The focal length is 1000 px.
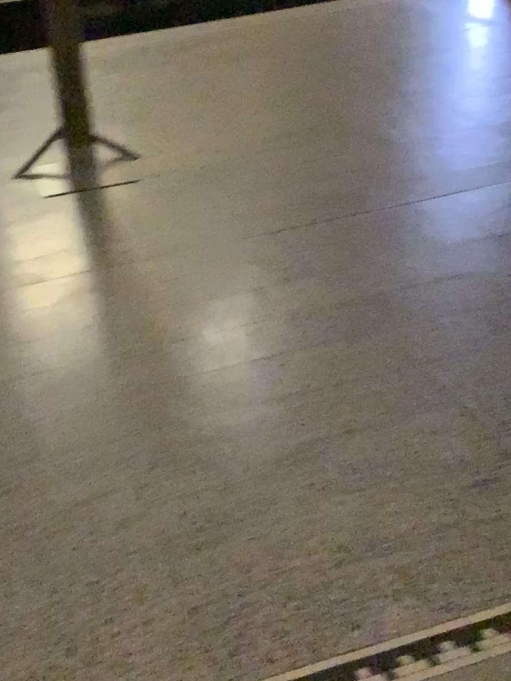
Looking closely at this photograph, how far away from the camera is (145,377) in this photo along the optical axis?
2.65m

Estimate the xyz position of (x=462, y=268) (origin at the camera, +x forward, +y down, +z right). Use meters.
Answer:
(3.10, -0.22, 0.63)

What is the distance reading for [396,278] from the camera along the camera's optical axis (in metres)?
3.07

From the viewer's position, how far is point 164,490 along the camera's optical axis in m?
2.23

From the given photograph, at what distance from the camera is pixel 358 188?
375 cm

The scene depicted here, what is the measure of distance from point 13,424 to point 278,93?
2912mm

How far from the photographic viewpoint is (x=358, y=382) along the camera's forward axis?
8.44 feet

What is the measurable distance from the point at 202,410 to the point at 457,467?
633mm

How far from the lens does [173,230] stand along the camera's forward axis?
11.5 ft

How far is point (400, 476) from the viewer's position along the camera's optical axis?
7.32ft

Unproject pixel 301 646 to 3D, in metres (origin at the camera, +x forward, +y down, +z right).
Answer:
(1.81, 0.54, 0.08)

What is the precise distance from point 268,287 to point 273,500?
1009mm

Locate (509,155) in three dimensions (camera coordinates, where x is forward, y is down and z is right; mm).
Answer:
(3967, -728, 992)

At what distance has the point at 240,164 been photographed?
4063mm

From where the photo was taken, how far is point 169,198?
12.4 ft
